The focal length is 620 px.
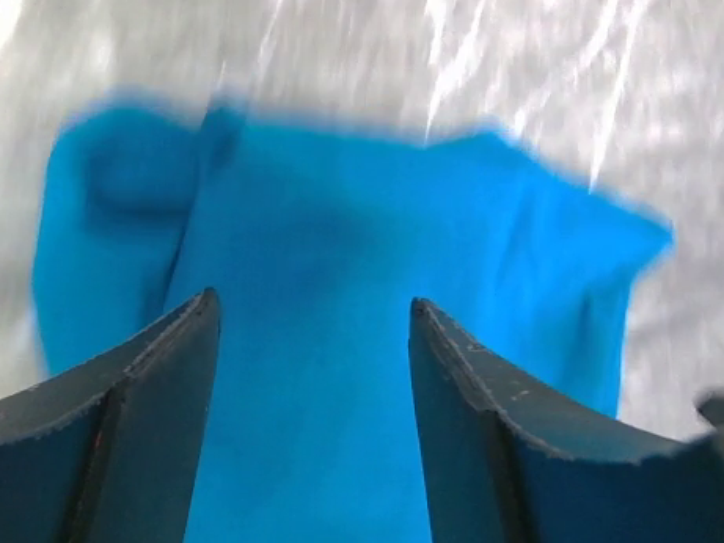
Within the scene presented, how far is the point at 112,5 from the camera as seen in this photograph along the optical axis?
18.0 cm

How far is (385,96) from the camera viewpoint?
238 millimetres

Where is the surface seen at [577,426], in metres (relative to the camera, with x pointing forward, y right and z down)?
(0.076, 0.026, 0.019)

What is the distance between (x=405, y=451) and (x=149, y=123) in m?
0.15

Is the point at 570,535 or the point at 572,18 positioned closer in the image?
the point at 570,535

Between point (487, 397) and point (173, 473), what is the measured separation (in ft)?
0.20

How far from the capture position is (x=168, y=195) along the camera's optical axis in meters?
0.18

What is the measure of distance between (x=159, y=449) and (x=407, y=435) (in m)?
0.15

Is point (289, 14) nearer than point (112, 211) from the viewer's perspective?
No

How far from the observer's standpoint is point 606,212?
263 millimetres

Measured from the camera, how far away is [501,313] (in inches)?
10.04

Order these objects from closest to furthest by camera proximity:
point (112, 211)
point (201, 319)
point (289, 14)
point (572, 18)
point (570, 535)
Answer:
point (570, 535) → point (201, 319) → point (112, 211) → point (289, 14) → point (572, 18)

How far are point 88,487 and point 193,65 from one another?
0.16 meters

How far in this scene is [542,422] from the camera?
7.8 centimetres

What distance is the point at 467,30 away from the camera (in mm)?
251

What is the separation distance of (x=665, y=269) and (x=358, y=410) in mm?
225

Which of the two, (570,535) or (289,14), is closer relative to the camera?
(570,535)

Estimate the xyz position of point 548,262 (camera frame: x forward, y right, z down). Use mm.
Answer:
(257, 77, -4)

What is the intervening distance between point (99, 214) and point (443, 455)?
124 mm

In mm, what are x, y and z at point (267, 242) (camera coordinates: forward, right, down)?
(198, -31, -9)

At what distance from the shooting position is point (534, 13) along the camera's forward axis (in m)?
0.27

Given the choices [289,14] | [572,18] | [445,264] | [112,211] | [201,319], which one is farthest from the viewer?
[572,18]

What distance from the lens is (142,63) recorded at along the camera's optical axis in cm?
18.9
